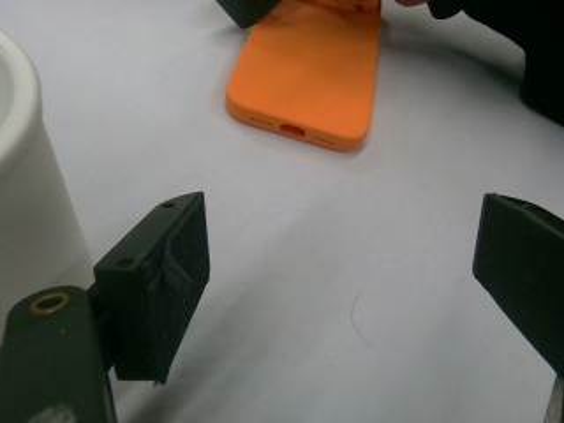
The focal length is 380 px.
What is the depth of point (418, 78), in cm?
24.5
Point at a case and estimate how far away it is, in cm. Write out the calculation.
Pixel: (309, 74)
Edge pixels: (235, 63), (374, 77)
Span in pixels = √((374 − 235)² + (77 − 63)²) = 140 px
True span ≈ 7.7 cm
Distance from the camera = focal length × true span ÷ span in pixels = 380 × 7.7 ÷ 140 = 20.9 cm
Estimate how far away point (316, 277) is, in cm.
15.5
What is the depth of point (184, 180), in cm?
16.4
